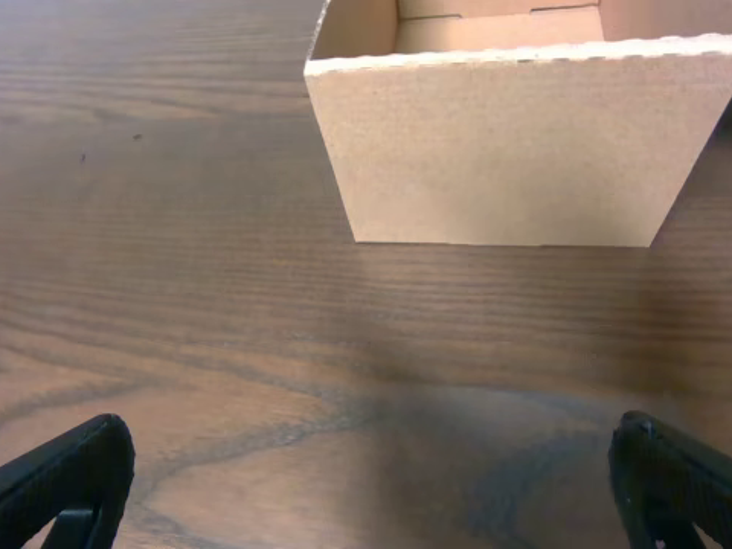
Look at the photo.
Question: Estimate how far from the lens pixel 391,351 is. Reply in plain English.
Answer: Seen from the camera, pixel 391,351 lies at a depth of 213 mm.

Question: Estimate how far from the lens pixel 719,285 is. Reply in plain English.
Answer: Seen from the camera, pixel 719,285 lies at a depth of 202 mm.

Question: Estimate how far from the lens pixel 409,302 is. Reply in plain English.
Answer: Seen from the camera, pixel 409,302 lies at a depth of 223 mm.

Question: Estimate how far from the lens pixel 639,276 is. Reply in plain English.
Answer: Seen from the camera, pixel 639,276 lies at a depth of 210 mm.

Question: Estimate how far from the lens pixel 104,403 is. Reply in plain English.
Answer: Seen from the camera, pixel 104,403 lies at a depth of 224 mm.

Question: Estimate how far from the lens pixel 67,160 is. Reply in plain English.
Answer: Seen from the camera, pixel 67,160 lies at a depth of 324 mm.

